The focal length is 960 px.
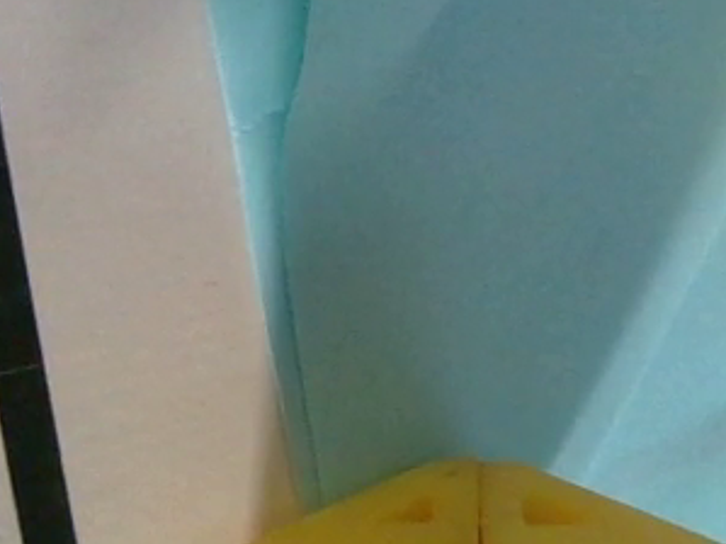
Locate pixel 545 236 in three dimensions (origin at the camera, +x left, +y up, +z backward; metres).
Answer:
(-0.019, 0.004, -0.097)

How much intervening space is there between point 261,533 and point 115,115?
3.9cm

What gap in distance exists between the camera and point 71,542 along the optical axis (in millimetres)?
84

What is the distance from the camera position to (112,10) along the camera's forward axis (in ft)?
0.25

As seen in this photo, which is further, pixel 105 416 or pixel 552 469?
pixel 552 469

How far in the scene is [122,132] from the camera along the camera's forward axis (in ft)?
0.26

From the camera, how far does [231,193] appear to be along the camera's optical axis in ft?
0.27

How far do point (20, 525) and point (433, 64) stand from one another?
0.05 meters

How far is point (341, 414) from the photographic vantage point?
0.09 m

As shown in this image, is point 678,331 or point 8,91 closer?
point 8,91

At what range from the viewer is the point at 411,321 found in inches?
3.65

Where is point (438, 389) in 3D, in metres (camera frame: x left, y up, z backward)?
(-0.008, -0.011, -0.096)

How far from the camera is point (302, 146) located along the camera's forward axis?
3.35 inches

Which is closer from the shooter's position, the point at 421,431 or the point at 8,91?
the point at 8,91

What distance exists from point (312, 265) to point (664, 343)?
0.04 m

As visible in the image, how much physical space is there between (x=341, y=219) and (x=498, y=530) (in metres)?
0.03

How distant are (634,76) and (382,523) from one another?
52 mm

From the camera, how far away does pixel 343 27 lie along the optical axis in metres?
0.08

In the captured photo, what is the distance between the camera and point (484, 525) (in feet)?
0.26

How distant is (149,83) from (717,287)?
68mm

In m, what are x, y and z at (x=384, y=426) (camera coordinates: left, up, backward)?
(-0.002, -0.014, -0.094)
